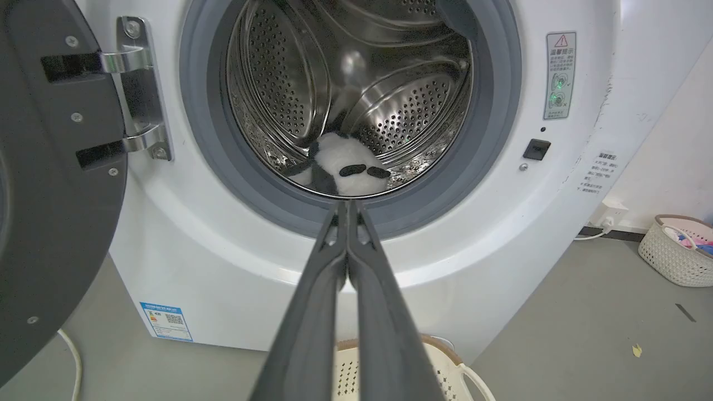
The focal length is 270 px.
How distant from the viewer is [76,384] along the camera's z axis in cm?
42.9

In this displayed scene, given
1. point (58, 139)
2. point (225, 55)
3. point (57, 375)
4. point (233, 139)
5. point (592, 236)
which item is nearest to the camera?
point (58, 139)

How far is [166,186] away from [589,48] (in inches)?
18.47

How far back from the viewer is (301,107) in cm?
66.1

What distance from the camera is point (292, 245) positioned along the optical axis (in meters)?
0.379

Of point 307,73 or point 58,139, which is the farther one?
point 307,73

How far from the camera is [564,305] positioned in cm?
72.7

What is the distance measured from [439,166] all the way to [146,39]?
344 mm

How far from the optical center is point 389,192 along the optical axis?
1.367 feet

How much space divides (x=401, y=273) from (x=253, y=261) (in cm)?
21.4

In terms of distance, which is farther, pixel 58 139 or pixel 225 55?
pixel 225 55

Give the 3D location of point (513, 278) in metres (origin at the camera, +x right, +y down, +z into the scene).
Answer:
(0.227, 0.118, 0.372)

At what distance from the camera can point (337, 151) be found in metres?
0.550

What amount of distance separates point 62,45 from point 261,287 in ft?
1.099

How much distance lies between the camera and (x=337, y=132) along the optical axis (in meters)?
0.681

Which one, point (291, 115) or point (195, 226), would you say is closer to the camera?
point (195, 226)

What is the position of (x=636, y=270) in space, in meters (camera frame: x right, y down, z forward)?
(0.999, 0.269, 0.888)

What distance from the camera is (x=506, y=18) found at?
8.84 inches

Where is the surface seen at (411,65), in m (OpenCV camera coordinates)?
(0.138, -0.289, 0.609)

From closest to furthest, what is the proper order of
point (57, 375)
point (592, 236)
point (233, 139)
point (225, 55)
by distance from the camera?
point (225, 55) < point (233, 139) < point (57, 375) < point (592, 236)

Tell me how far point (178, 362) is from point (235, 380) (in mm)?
111

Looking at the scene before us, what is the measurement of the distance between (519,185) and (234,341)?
52.6 cm

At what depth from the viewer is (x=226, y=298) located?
41.8 centimetres
